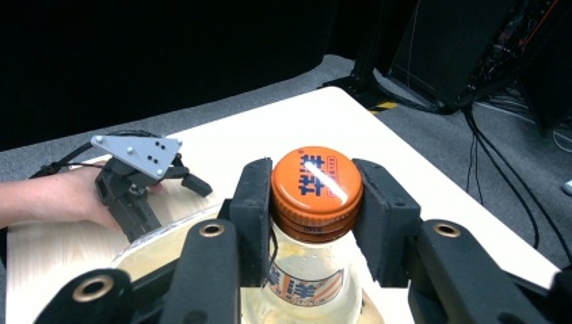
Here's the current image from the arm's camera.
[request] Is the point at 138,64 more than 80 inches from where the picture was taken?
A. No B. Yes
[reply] A
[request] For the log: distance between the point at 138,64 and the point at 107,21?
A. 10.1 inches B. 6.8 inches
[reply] B
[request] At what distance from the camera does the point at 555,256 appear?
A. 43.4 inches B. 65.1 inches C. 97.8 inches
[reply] A
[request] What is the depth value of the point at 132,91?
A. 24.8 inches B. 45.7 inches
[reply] B
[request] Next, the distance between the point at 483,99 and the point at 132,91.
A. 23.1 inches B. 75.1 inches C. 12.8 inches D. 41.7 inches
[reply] B
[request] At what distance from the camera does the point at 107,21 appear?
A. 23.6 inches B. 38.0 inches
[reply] B
